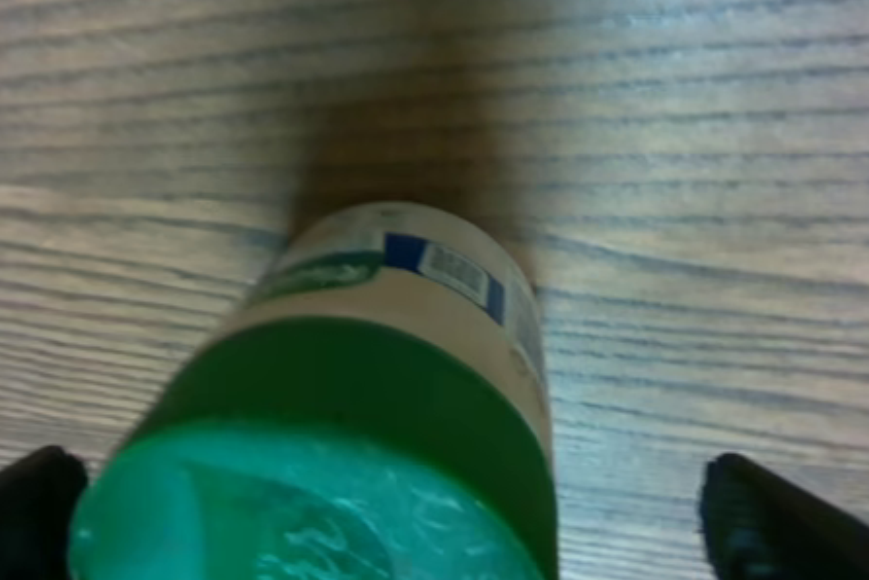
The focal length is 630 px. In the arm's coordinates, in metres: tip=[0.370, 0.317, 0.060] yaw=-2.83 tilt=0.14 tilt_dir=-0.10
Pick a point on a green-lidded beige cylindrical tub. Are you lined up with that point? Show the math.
Green-lidded beige cylindrical tub: pixel (372, 390)
Spot straight below the gripper: (440, 298)
Gap right in the picture ≈ -0.003 m
Gap up in the picture ≈ 0.024 m, after correcting for the viewing angle (in raw pixels, the point is below the landing spot)
Picture right, in the arm's axes = (cos(yaw), sin(yaw)) = (cos(-2.83), sin(-2.83)) = (-0.952, -0.307)
Picture up, in the arm's axes = (-sin(yaw), cos(yaw)) = (0.307, -0.952)
Move = gap right * picture right + gap up * picture up = -0.003 * (-0.952, -0.307) + 0.024 * (0.307, -0.952) = (0.010, -0.022) m
Target = tip + move = (0.370, 0.317) + (0.010, -0.022) = (0.380, 0.295) m
Distance to move = sqrt(0.010^2 + (-0.022)^2) = 0.024 m
Lined up (within 0.02 m)? 0.024 >= 0.02, so no
